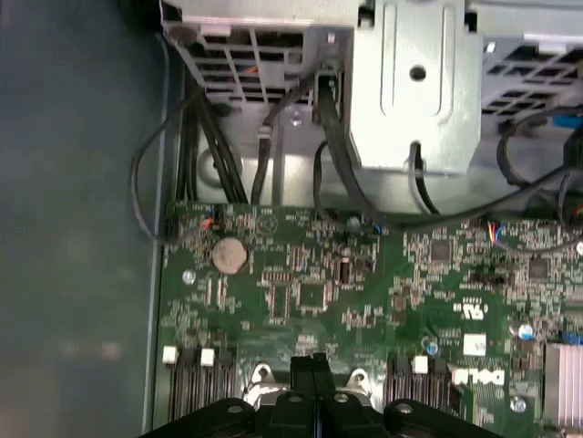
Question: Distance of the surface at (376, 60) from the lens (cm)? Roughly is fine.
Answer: The surface at (376, 60) sits about 13 cm away.

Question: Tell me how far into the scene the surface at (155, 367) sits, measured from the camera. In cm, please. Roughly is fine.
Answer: I'd estimate 21 cm.

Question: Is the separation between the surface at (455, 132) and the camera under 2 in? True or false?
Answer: false

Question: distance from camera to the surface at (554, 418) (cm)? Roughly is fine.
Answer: Estimated at 20 cm.

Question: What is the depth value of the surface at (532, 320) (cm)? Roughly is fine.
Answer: Approximately 21 cm.

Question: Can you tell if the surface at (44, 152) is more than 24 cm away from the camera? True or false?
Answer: false

